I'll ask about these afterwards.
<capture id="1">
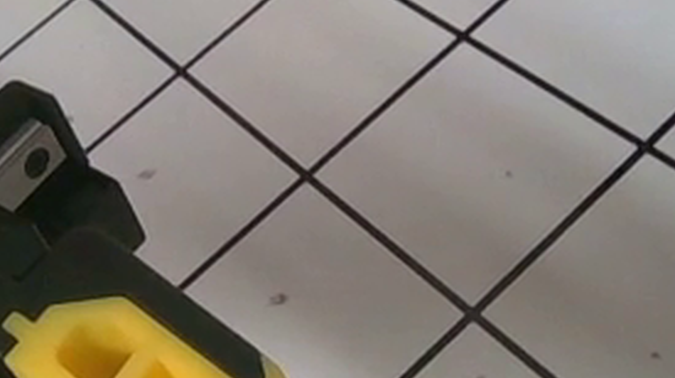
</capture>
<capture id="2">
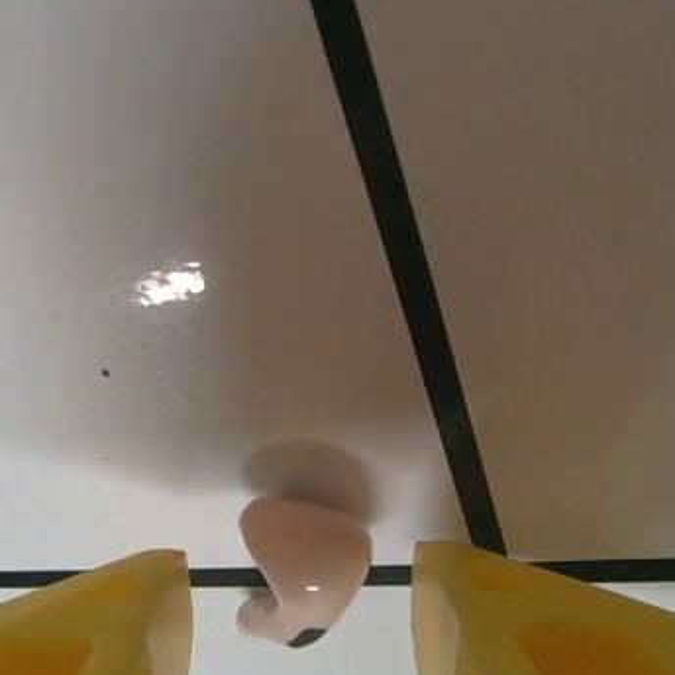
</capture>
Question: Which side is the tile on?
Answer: left

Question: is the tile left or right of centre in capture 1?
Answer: right

